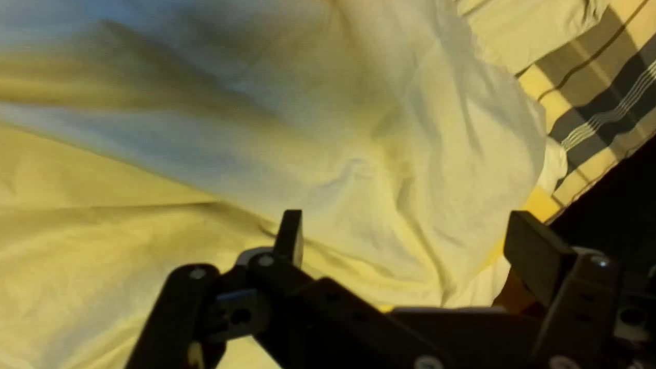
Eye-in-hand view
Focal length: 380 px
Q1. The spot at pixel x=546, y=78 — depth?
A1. 0.758 meters

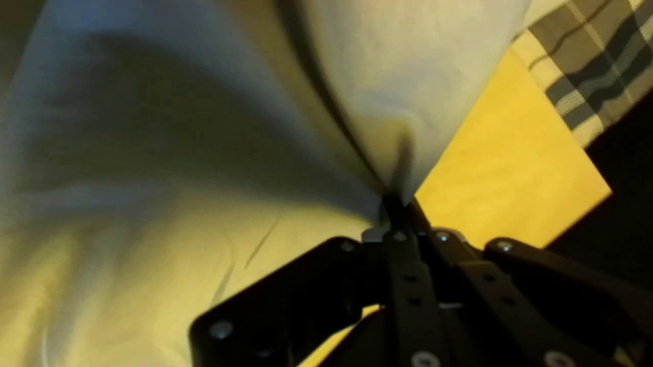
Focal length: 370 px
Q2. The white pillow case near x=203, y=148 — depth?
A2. 0.190 meters

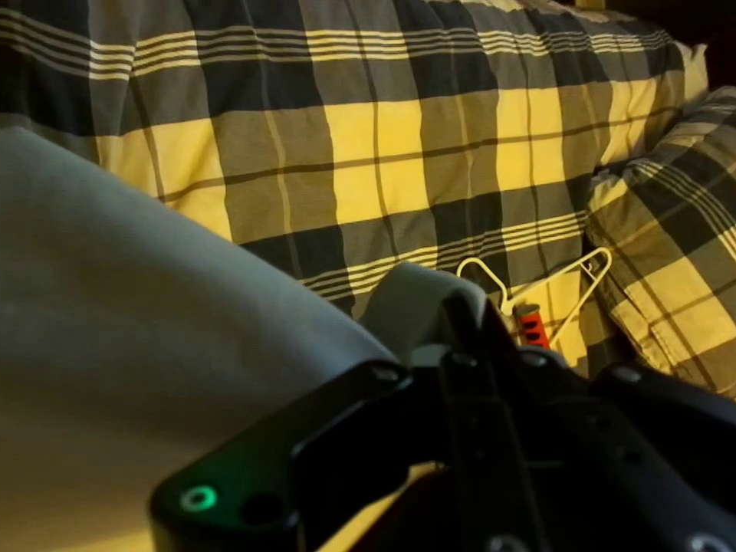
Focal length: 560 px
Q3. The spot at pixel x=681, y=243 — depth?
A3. 0.958 meters

